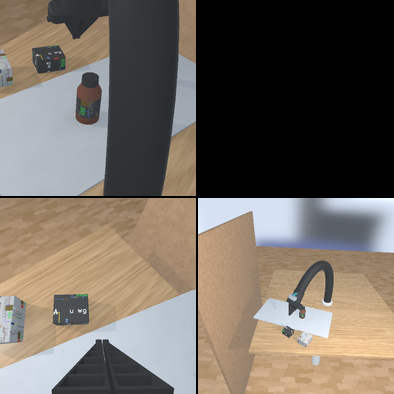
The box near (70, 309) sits 20.5 cm from the camera.
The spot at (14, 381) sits 18.4 cm from the camera.
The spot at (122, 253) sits 31.0 cm from the camera.
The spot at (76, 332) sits 22.7 cm from the camera.
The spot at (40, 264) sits 27.0 cm from the camera.
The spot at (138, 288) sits 27.9 cm from the camera.
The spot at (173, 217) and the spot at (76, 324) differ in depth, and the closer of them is the spot at (76, 324).
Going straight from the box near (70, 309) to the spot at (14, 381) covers 15.0 cm.
